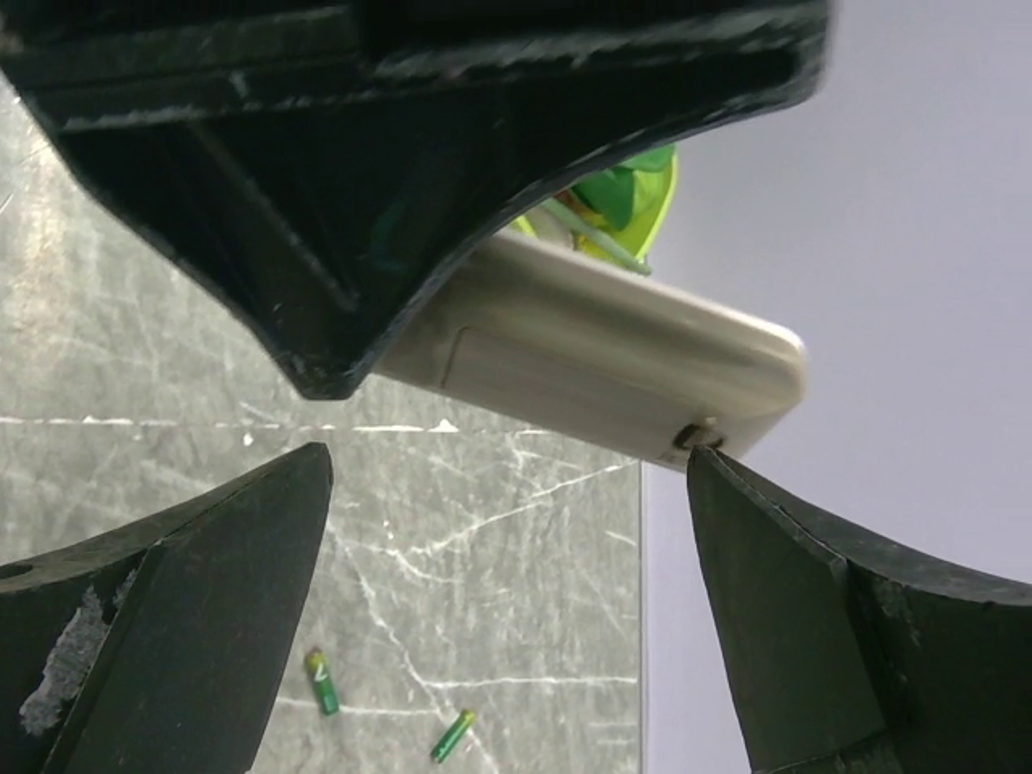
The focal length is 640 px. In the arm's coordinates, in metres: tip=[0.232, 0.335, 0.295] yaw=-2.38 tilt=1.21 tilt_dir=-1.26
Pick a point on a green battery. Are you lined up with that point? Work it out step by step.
Green battery: at (316, 668)
Where the gripper would land if lowered vertically: (122, 461)
Error right in the picture ~ 0.121 m
Error up in the picture ~ -0.133 m
Picture right, in the arm's axes = (cos(yaw), sin(yaw)) = (cos(-2.38), sin(-2.38)) = (-0.724, -0.690)
Picture up, in the arm's axes = (-sin(yaw), cos(yaw)) = (0.690, -0.724)
Move = error right * picture right + error up * picture up = 0.121 * (-0.724, -0.690) + (-0.133) * (0.690, -0.724) = (-0.179, 0.013) m
New position = tip + move = (0.232, 0.335) + (-0.179, 0.013) = (0.053, 0.348) m
Distance to move = sqrt((-0.179)**2 + 0.013**2) = 0.179 m
Lined up (within 0.02 m)? 0.179 >= 0.02, so no
